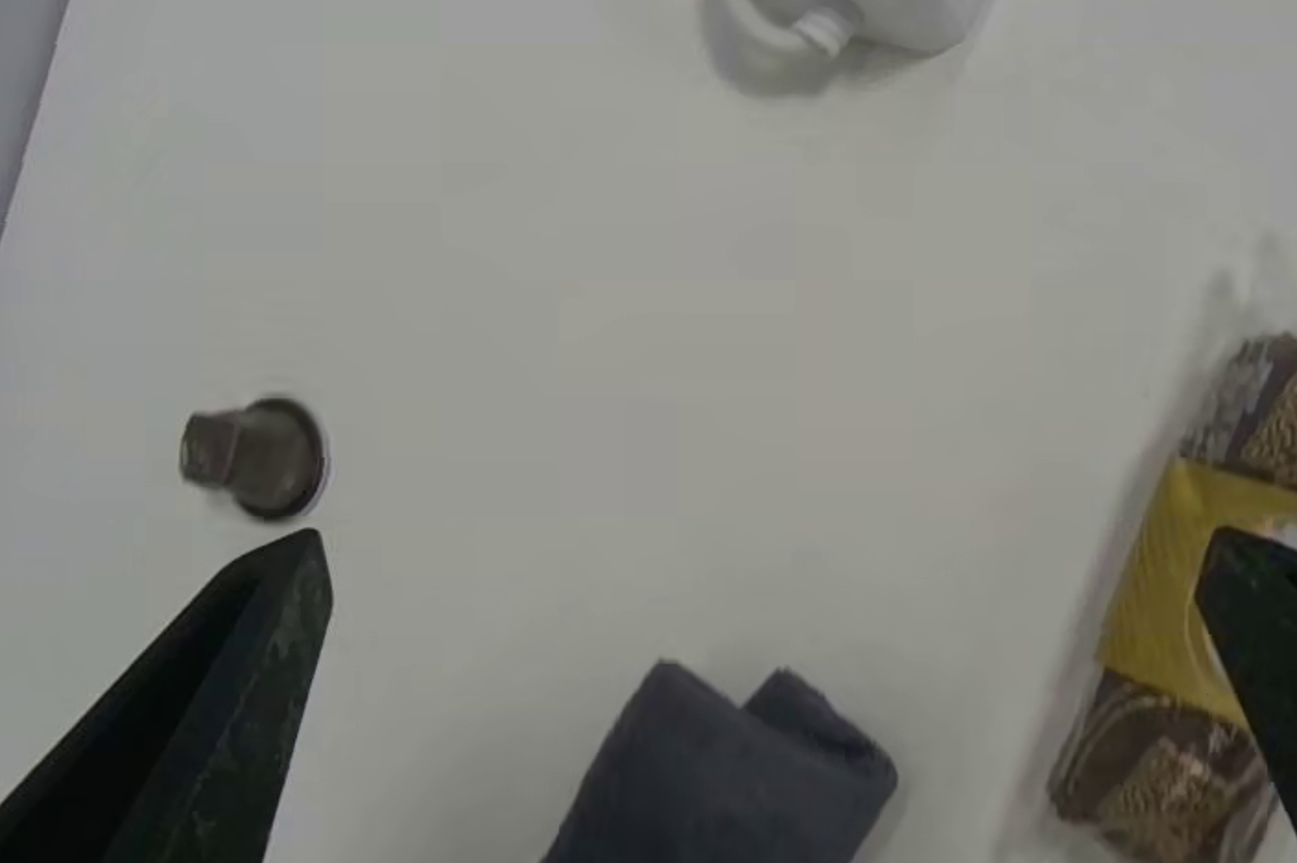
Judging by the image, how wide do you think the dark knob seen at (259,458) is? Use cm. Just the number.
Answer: 3.8
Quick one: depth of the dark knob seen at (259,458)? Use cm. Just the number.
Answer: 32.2
